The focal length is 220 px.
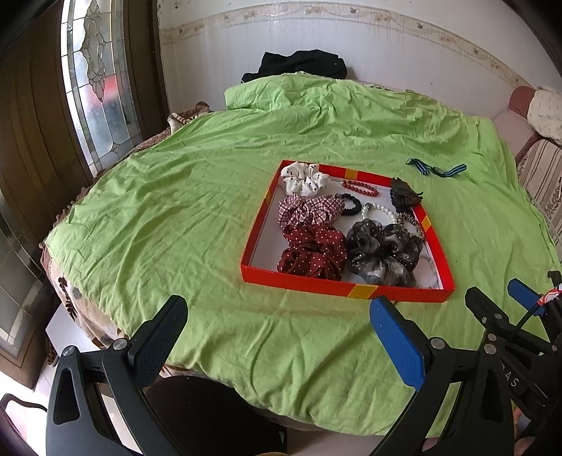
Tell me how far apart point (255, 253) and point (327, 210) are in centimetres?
11.2

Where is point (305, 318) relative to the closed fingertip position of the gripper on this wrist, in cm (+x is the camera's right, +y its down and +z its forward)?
(2.5, 4.6, 6.7)

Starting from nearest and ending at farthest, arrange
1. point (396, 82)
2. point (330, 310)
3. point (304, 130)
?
1. point (330, 310)
2. point (304, 130)
3. point (396, 82)

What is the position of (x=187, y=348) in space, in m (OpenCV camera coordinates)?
(-0.093, 0.115, 0.182)

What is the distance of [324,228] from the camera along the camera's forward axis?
0.268 metres

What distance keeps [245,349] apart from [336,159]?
446 mm

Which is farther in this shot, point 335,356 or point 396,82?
point 396,82

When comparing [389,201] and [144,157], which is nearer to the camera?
[389,201]

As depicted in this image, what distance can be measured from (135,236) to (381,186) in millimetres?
451

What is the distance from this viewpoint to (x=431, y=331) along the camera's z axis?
18.8 cm

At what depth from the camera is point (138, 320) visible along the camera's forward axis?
0.200 meters

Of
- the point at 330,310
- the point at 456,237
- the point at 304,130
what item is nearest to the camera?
the point at 330,310

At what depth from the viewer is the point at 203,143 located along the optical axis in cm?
54.7

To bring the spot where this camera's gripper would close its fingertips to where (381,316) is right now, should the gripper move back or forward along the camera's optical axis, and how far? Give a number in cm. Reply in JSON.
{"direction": "back", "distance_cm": 3.8}

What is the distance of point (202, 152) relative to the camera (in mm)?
463

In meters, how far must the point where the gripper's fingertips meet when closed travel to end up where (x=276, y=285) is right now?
0.107

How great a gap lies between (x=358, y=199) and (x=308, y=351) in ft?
0.914

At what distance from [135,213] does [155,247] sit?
9.5 cm

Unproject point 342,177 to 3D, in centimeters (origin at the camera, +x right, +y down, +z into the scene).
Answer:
(12.6, -11.4, 40.8)

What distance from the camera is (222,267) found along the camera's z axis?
0.255 metres

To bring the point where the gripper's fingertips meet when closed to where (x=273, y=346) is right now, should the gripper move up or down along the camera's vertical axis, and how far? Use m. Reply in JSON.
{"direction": "down", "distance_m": 0.070}

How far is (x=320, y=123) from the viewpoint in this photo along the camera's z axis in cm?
60.7

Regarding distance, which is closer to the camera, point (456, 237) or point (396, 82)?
point (456, 237)

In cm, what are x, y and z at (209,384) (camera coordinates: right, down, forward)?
(-7.2, 15.6, 17.6)

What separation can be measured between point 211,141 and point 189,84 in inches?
30.50

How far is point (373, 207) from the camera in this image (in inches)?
13.51

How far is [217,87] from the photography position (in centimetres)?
92.1
